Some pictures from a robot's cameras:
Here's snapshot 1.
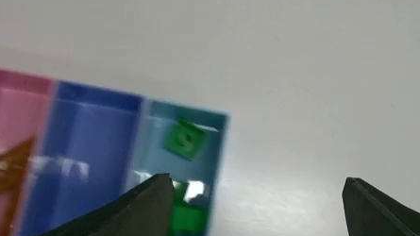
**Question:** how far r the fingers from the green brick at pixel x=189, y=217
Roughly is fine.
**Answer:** About 20 cm

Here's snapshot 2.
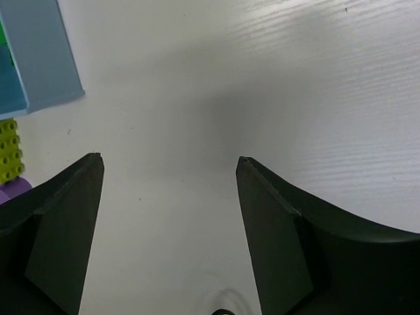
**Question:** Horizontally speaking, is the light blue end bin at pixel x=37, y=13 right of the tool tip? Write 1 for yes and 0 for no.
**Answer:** 0

